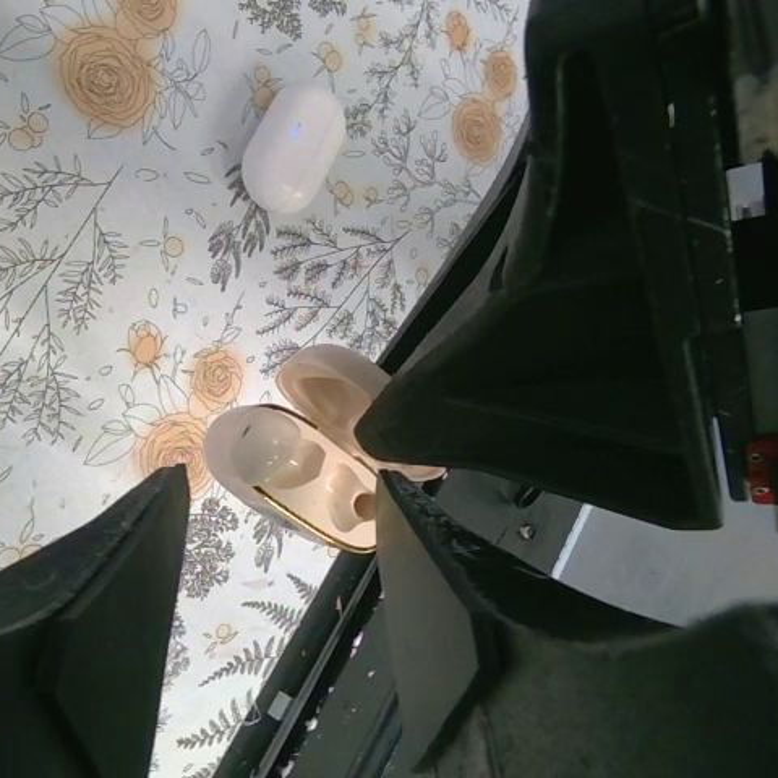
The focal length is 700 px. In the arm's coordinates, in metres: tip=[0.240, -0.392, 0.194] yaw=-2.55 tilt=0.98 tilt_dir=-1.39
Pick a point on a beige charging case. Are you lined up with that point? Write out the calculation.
Beige charging case: at (287, 461)
Going straight down, the gripper lands at: (237, 474)
Gap right in the image ≈ 0.011 m
Gap up in the image ≈ 0.002 m
Image right, in the arm's axes = (cos(yaw), sin(yaw)) = (cos(-2.55), sin(-2.55)) = (-0.830, -0.558)
Image up, in the arm's axes = (-sin(yaw), cos(yaw)) = (0.558, -0.830)
Move = gap right × image right + gap up × image up = 0.011 × (-0.830, -0.558) + 0.002 × (0.558, -0.830) = (-0.008, -0.008) m
Target = tip + move = (0.240, -0.392) + (-0.008, -0.008) = (0.232, -0.400) m
Distance to move = √((-0.008)² + (-0.008)²) = 0.011 m
Lined up (within 0.02 m)? 0.011 < 0.02, so yes
